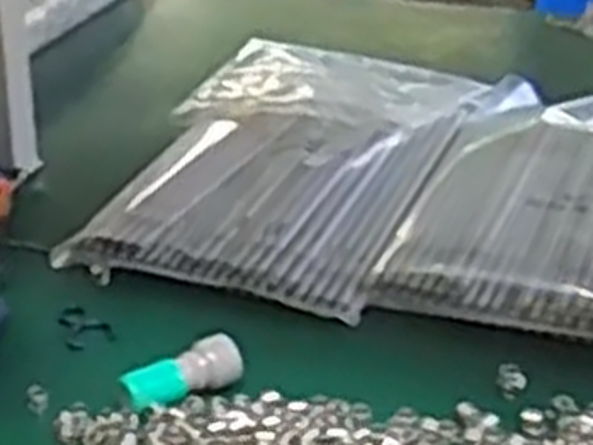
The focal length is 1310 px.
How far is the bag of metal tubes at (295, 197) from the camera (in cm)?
85.0
